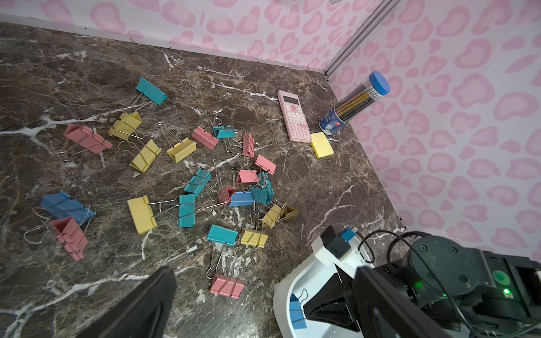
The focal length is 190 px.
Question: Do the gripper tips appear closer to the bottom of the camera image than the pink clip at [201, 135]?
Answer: Yes.

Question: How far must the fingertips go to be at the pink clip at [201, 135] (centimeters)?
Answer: Close to 34.2 centimeters.

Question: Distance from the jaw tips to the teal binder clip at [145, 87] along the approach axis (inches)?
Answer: Something like 13.4 inches.

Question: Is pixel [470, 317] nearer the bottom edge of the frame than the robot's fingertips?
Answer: Yes.

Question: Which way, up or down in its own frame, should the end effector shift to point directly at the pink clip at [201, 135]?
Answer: For pointing at the pink clip at [201, 135], the required vertical shift in gripper coordinates is down.

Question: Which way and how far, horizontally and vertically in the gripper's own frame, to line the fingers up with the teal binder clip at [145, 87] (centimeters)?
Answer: To center the teal binder clip at [145, 87] on the tool axis, the gripper moves 23.3 centimeters to the left and 5.3 centimeters up.

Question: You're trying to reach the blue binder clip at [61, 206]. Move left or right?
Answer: Pretty sure it's left.

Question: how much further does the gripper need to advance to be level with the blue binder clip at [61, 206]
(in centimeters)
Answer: The blue binder clip at [61, 206] is 13.6 centimeters ahead.

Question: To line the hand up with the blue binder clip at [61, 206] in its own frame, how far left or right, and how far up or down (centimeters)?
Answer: In gripper coordinates, pointing the fingers straight at the blue binder clip at [61, 206] calls for a shift of 26.3 centimeters to the left and 6.3 centimeters down.

